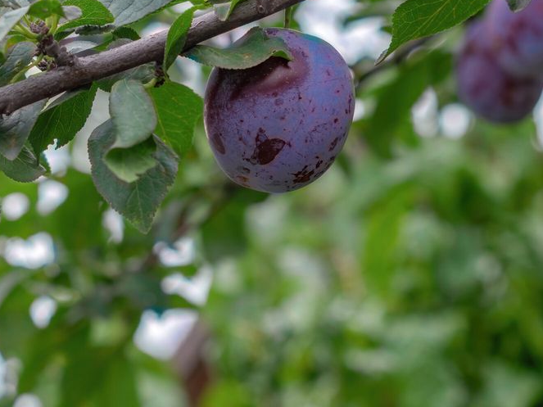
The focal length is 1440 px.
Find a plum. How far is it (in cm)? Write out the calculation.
Location: (281, 115)
Edge pixels: (226, 173), (339, 53)
Size in the image = √((339 − 226)² + (173 − 53)²) = 165 px
True size ≈ 4.2 cm
Distance = focal length × true size ÷ size in the image = 1440 × 4.2 ÷ 165 = 36.7 cm
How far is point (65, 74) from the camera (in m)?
0.339
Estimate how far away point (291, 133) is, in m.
0.366
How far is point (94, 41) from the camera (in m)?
0.362
